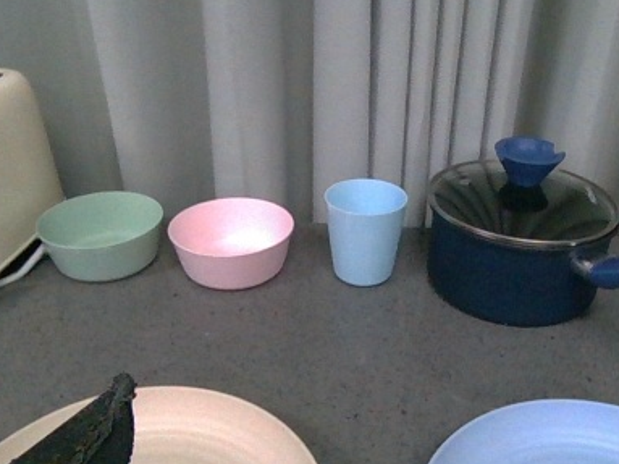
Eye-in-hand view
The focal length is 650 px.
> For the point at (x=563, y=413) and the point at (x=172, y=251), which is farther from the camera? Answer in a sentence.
Between the point at (x=563, y=413) and the point at (x=172, y=251), the one lying at greater depth is the point at (x=172, y=251).
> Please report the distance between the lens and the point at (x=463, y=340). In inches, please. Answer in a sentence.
Relative to the camera, the point at (x=463, y=340) sits at a depth of 20.7 inches.
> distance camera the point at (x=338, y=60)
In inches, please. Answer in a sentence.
The range from the camera to the point at (x=338, y=60) is 24.1 inches.
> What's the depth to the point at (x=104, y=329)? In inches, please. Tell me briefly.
The point at (x=104, y=329) is at a depth of 21.3 inches.
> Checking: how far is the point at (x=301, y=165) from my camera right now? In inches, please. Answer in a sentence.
The point at (x=301, y=165) lies at roughly 27.8 inches from the camera.
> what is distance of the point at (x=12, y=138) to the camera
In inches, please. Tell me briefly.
The camera depth at the point at (x=12, y=138) is 23.9 inches.
